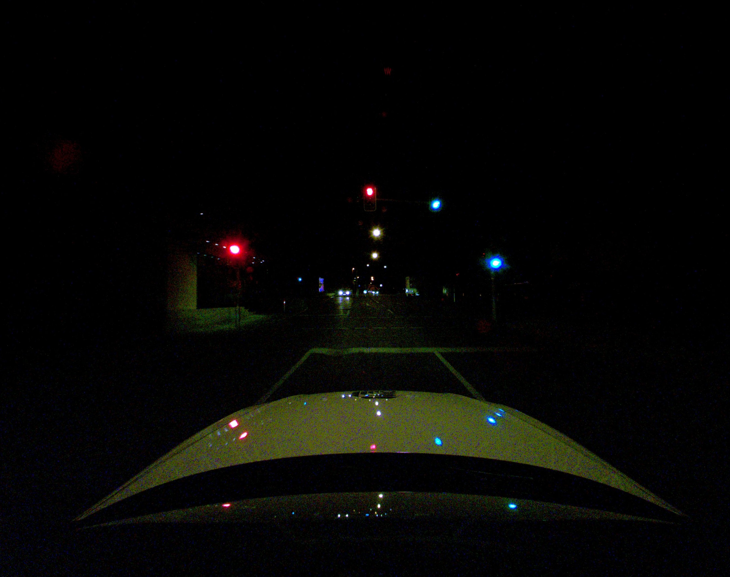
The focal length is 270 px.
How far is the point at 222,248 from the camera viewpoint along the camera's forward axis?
11197mm

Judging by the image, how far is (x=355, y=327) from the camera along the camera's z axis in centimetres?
1056

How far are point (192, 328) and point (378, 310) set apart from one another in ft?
37.9

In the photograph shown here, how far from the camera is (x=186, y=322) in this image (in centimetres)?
993

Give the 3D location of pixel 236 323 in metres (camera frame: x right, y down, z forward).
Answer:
(-5.18, 1.39, 10.62)

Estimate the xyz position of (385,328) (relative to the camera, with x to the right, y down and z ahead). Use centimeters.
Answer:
(60, 154, 1029)

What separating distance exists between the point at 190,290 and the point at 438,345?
910 cm

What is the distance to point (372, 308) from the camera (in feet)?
65.5

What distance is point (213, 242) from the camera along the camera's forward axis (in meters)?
10.0

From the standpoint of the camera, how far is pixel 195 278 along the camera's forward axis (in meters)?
10.4

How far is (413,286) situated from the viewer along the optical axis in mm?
34744

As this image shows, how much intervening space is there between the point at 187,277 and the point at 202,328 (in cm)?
191

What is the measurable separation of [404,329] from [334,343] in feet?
10.8

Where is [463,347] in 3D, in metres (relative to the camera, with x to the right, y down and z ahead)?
(2.34, 1.50, 6.85)

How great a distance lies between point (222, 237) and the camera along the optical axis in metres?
12.4

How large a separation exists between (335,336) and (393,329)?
94.7 inches

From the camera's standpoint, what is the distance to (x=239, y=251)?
35.7 feet
